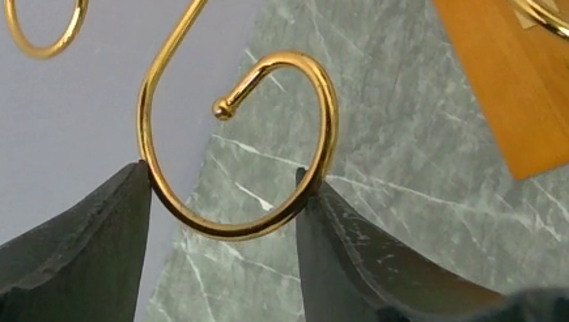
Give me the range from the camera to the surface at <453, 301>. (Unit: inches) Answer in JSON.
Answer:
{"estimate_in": 2.8}
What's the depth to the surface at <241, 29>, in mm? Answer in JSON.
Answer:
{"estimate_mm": 545}
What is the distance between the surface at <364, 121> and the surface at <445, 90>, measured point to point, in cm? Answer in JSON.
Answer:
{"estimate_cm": 7.2}
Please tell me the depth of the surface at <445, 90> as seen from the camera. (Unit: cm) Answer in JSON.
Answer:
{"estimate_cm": 44.7}
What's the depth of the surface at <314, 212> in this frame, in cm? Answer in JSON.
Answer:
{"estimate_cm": 11.8}
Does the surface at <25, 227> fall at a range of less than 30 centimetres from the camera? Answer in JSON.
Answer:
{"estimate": false}
